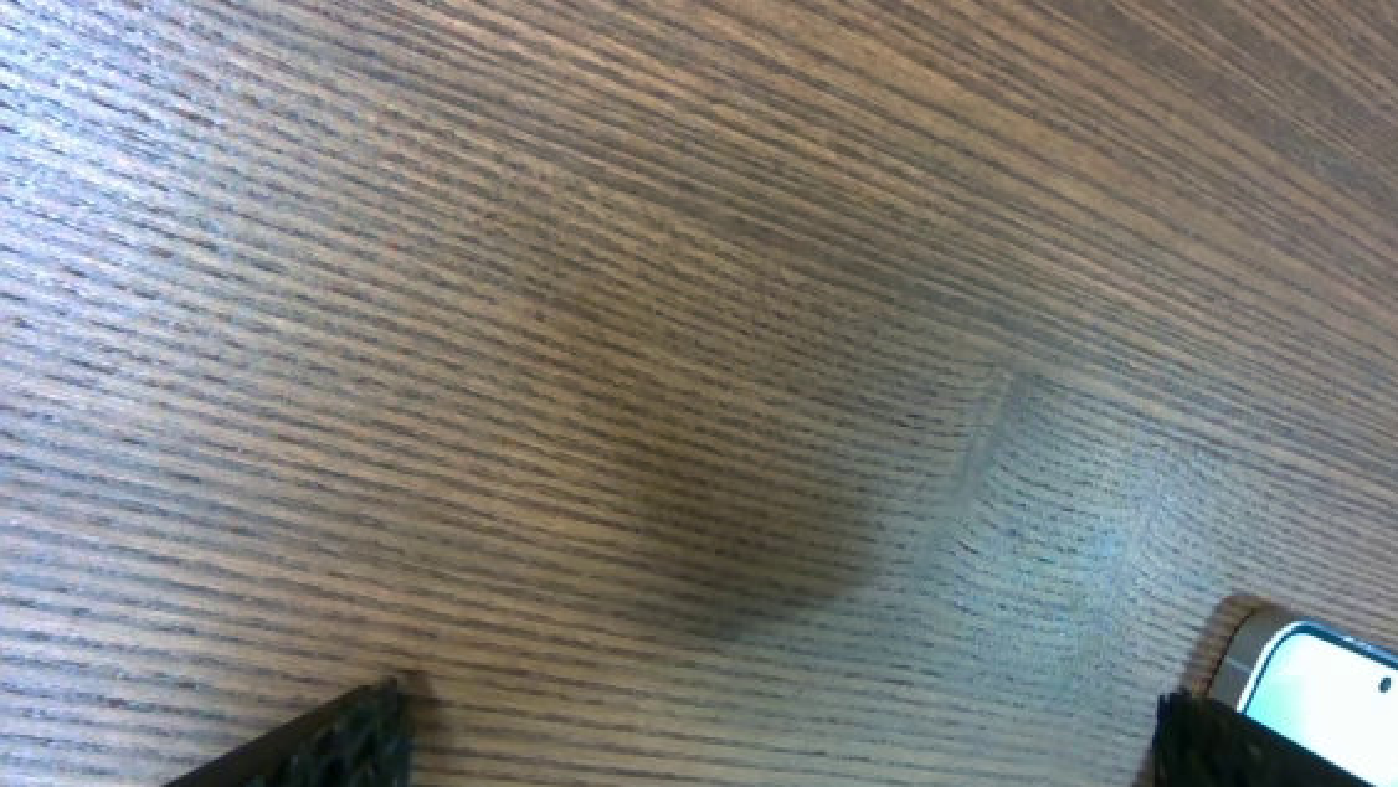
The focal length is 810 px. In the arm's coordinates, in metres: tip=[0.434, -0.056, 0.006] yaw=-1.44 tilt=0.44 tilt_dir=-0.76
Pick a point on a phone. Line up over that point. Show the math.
Phone: at (1349, 698)
Going straight down, the gripper lands at: (739, 660)
Offset right in the image ≈ 0.121 m
Offset up in the image ≈ -0.025 m
Image right, in the arm's axes = (cos(yaw), sin(yaw)) = (cos(-1.44), sin(-1.44)) = (0.130, -0.991)
Image up, in the arm's axes = (-sin(yaw), cos(yaw)) = (0.991, 0.130)
Move = offset right · image right + offset up · image up = 0.121 · (0.130, -0.991) + (-0.025) · (0.991, 0.130) = (-0.009, -0.123) m
New position = tip + move = (0.434, -0.056) + (-0.009, -0.123) = (0.425, -0.179) m
Length of the move = √((-0.009)² + (-0.123)²) = 0.123 m
Lined up already (within 0.02 m)? 0.123 ≥ 0.02, so no
